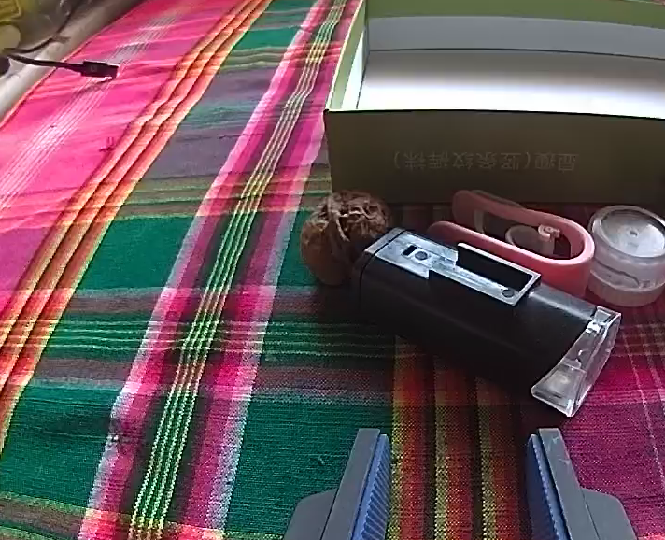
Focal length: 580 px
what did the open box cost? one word Unknown
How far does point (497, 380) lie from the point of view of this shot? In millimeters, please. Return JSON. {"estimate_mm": 133}
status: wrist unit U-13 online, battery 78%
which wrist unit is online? Unit U-13
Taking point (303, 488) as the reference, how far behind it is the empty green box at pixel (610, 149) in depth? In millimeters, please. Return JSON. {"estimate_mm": 41}
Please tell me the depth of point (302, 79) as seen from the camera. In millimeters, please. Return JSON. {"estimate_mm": 289}
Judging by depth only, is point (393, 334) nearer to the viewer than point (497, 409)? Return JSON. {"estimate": false}
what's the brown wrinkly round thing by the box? It looks like a walnut.
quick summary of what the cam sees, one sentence A gripper is over a colourful plaid cloth holding a walnut, a black device with a clear end, a pink strap, a small clear round container and an open green box, with a black cable end at the top left.
